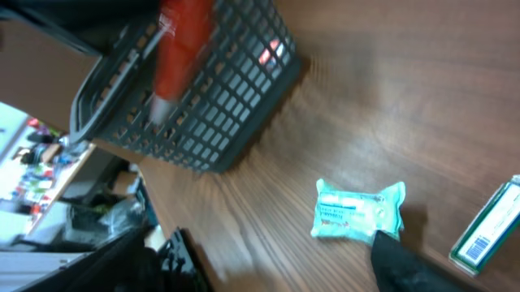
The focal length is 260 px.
Which side of the photo is the teal packet near (353, 214) not on, right or left?
Answer: left
Suppose the arm on whichever side of the frame is closer handles the teal packet near (353, 214). Is that the right-side arm?
Answer: yes
